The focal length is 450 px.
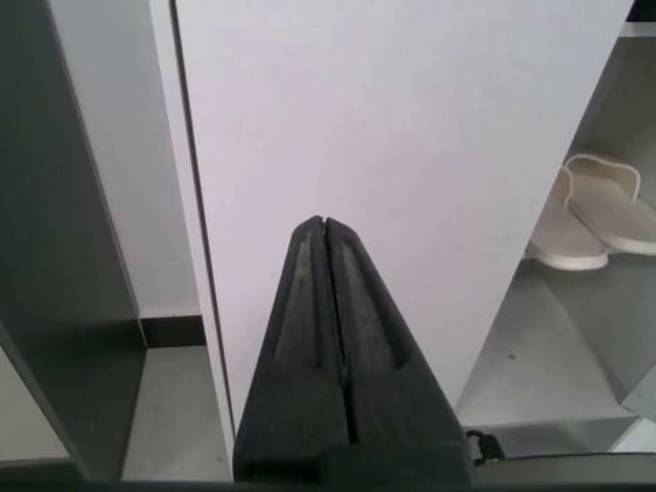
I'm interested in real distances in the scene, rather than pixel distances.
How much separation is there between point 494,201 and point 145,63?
401mm

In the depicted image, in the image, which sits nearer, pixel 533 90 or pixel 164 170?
pixel 533 90

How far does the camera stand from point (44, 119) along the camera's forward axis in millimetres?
416

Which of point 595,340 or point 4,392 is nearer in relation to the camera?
point 4,392

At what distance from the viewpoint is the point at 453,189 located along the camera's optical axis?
32.3 cm

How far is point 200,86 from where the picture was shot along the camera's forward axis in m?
0.25

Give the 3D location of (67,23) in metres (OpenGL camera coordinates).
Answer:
(-0.276, 0.236, -0.455)

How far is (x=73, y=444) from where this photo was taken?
457mm

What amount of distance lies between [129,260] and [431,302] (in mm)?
465

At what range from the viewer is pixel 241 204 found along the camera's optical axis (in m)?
0.30

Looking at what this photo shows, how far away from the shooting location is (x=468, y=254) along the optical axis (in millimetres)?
364

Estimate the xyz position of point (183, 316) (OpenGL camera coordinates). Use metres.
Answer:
(-0.245, -0.119, -0.739)

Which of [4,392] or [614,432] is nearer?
[4,392]

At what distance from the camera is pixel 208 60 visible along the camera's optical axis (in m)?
0.24

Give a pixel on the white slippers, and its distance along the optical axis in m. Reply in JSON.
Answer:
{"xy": [604, 217], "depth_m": 0.496}

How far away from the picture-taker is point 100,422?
1.764 feet

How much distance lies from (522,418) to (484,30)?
475 mm

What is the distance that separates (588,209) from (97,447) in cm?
62.8
